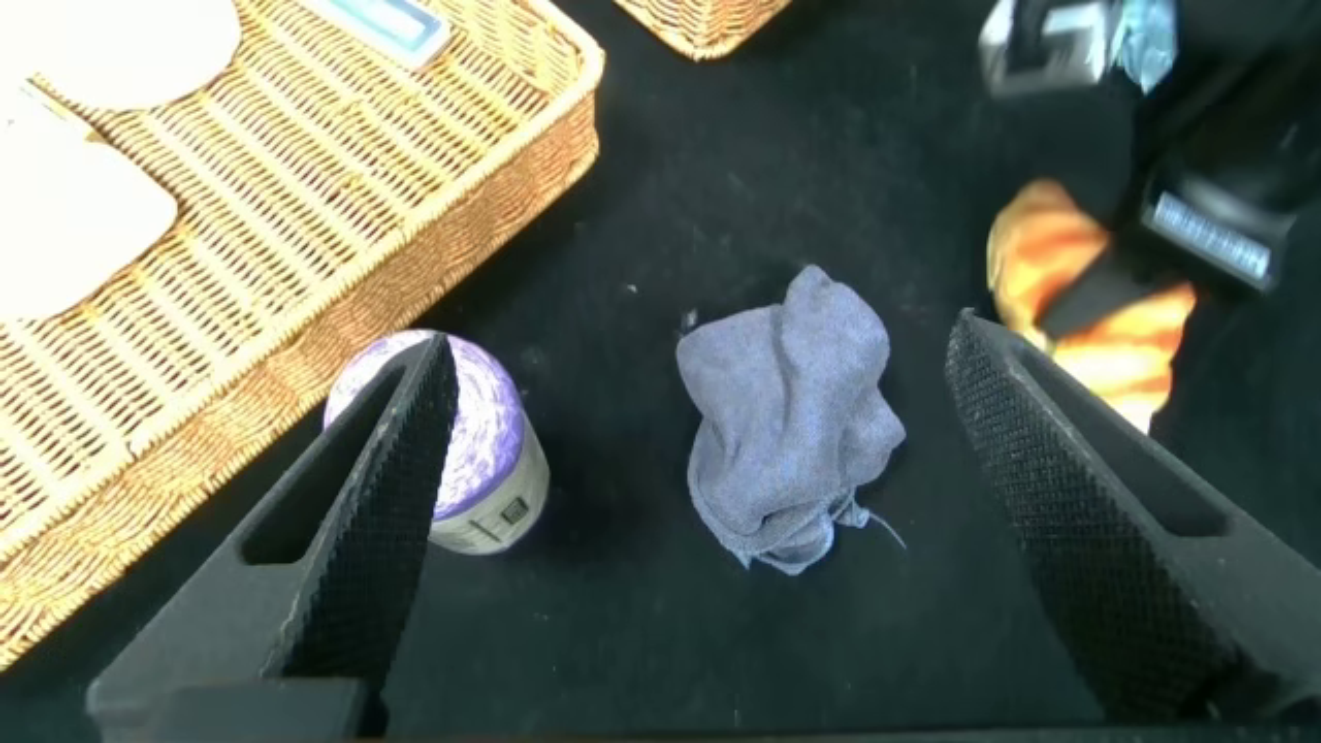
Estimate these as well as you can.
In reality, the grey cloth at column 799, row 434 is 9.3 cm wide.
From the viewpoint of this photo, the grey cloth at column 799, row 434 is 26.9 cm away.
